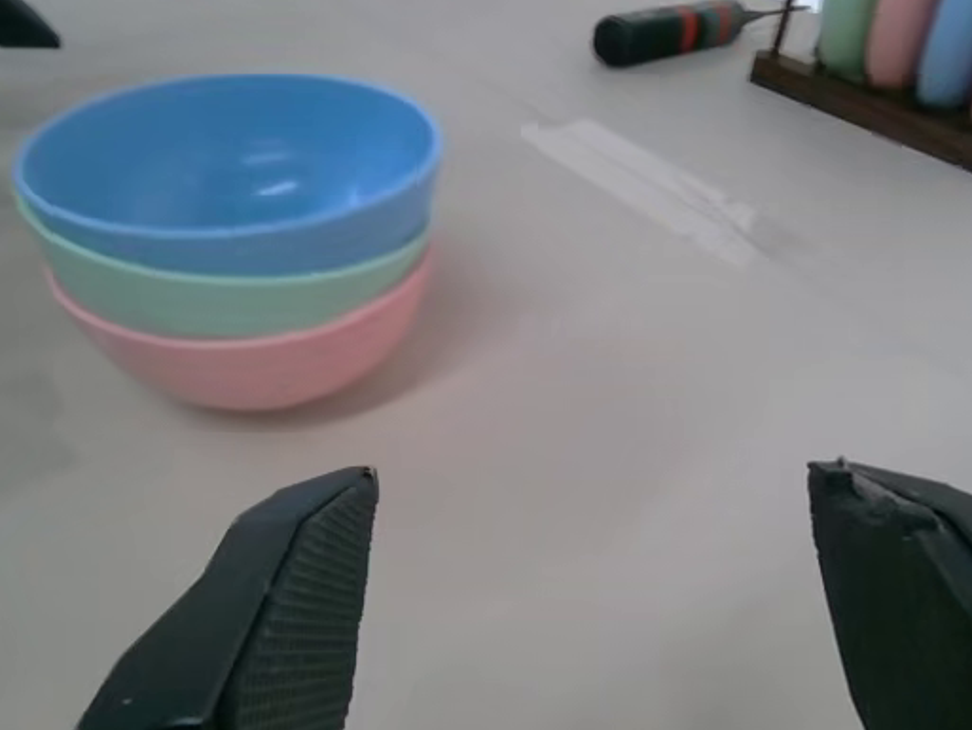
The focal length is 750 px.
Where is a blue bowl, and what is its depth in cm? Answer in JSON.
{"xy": [228, 207], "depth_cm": 30.1}
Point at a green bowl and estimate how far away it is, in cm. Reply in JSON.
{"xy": [173, 304], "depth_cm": 22.2}
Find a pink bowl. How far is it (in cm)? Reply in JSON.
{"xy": [279, 370], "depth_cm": 24.3}
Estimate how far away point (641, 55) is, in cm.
55.4
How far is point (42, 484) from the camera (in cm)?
24.7
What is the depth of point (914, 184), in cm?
47.0
